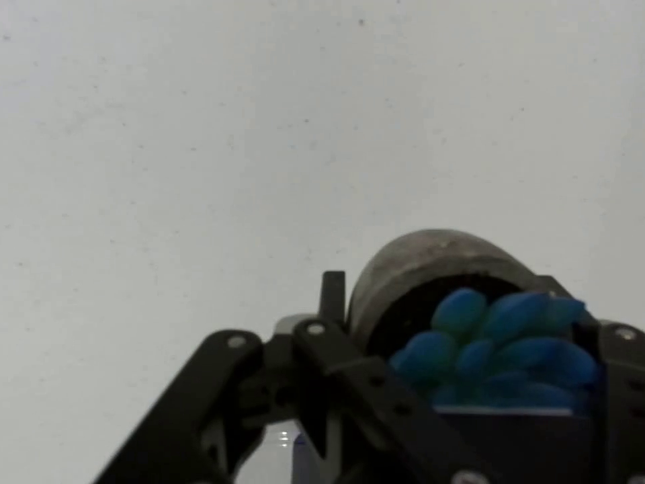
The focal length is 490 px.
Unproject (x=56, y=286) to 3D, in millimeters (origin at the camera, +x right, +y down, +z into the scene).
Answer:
(-129, 22, 248)

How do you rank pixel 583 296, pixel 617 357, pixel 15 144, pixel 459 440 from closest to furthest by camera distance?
pixel 459 440 < pixel 617 357 < pixel 15 144 < pixel 583 296

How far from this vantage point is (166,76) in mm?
224

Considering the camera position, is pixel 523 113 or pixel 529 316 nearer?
pixel 529 316

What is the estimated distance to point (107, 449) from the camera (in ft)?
0.905

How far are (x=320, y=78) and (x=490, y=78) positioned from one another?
3.17 inches

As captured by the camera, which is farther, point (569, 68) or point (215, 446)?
point (569, 68)

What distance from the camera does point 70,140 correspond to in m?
0.229

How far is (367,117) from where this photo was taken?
233mm

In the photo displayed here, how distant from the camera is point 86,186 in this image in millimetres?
235

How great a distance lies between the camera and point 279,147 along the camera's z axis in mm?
235

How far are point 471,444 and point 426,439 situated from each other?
1.3 centimetres

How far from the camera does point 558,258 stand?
0.849 ft

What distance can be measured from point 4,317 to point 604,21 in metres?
0.322

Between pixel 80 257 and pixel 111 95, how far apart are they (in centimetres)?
7.8

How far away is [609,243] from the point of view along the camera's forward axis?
0.846 feet

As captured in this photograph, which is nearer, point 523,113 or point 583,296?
point 523,113

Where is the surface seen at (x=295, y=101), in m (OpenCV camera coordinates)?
(-0.012, -0.065, 0.229)

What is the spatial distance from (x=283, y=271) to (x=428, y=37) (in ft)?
0.431

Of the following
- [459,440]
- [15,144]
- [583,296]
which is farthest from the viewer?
[583,296]

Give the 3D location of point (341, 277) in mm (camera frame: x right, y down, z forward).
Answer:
(6, 11, 157)

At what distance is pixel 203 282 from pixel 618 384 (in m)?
0.198

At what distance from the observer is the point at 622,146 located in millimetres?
243
